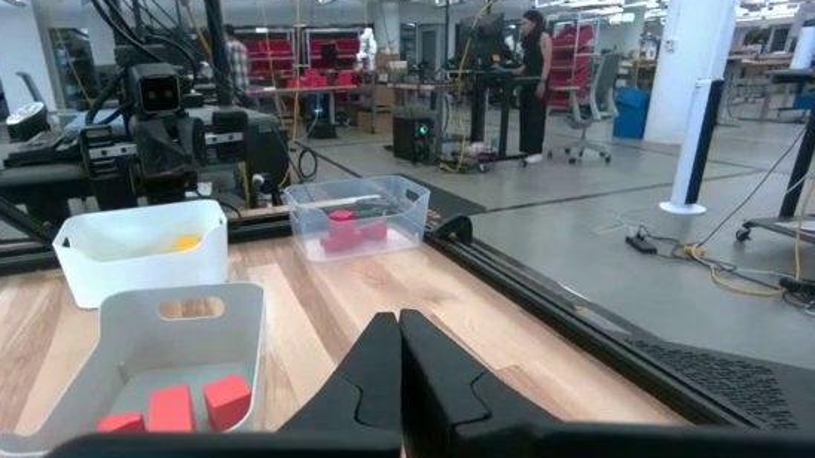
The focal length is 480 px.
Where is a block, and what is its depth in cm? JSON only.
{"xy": [171, 418], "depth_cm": 33.1}
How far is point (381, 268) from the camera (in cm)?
64.4
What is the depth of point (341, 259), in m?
0.676
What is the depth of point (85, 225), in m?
0.625
